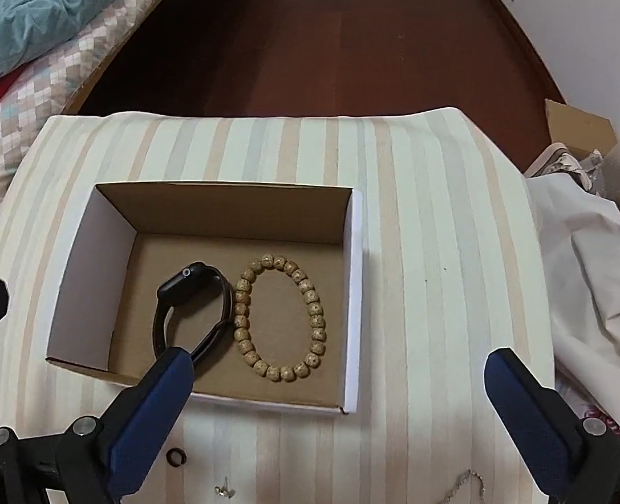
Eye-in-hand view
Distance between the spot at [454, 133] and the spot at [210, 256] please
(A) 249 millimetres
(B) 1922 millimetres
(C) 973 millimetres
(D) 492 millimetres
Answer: (A)
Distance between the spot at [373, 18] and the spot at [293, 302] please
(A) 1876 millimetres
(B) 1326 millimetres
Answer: (B)
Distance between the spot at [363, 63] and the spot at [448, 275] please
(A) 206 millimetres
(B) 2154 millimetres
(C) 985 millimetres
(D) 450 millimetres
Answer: (C)
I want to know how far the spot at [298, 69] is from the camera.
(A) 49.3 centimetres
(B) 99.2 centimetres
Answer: (B)
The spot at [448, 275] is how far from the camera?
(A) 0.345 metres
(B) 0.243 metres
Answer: (B)
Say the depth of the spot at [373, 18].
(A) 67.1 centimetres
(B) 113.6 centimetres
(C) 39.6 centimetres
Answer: (B)
